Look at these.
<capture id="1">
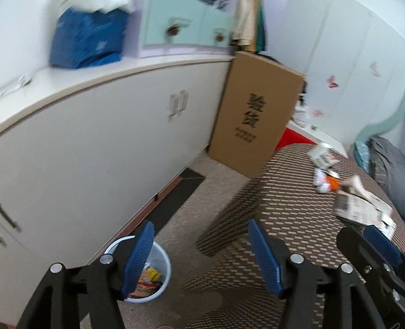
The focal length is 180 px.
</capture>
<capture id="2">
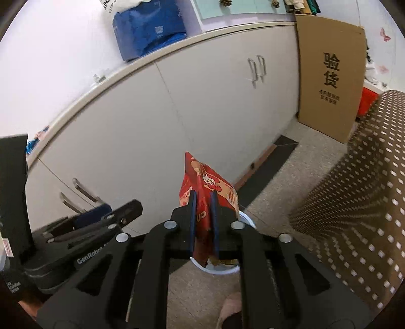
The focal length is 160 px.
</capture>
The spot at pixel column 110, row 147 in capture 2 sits thirty-four centimetres from the camera.
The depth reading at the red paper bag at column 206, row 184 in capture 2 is twelve centimetres.
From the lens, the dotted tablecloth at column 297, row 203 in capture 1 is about twenty-six centimetres away.
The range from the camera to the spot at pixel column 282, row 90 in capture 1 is ninety-three centimetres.
